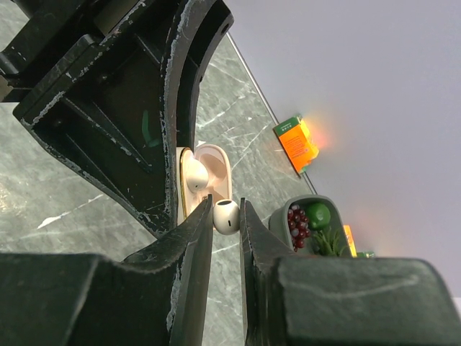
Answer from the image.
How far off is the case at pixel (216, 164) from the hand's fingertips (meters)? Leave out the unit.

0.028

